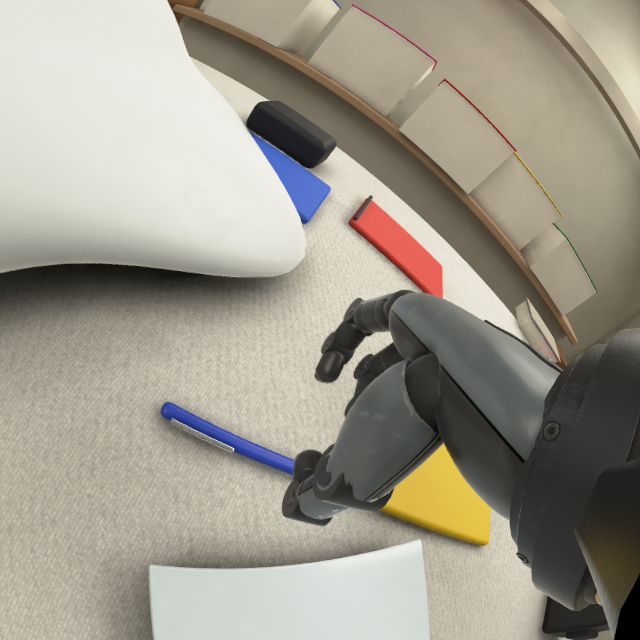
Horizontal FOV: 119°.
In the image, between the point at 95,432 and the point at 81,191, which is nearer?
the point at 81,191

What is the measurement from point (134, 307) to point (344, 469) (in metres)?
0.219

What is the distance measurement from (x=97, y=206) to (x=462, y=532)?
452 millimetres

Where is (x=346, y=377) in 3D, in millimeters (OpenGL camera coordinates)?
(28, -62, -324)

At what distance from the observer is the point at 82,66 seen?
12.3 centimetres

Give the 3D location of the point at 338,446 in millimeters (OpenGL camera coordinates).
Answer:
(6, -42, -96)

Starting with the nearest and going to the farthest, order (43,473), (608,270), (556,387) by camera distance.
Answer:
1. (556,387)
2. (43,473)
3. (608,270)

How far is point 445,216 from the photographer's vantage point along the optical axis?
1.210 meters

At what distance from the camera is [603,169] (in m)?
1.217

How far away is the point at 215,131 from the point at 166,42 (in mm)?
184

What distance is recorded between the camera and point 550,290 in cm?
113.2

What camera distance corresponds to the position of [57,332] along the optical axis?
0.565 ft

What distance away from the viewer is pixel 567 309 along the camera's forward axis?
115.1 cm

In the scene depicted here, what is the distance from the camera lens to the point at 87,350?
183 mm

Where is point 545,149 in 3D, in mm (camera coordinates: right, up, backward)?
(1397, 1056, -1331)

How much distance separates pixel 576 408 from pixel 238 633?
8.02 inches

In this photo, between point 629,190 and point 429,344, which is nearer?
point 429,344

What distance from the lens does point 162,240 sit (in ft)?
0.584

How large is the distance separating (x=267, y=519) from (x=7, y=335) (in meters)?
0.242

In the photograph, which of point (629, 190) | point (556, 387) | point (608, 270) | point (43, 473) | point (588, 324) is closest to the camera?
point (556, 387)

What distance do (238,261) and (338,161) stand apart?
611mm

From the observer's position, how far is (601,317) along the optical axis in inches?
72.07

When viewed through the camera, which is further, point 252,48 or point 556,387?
point 252,48
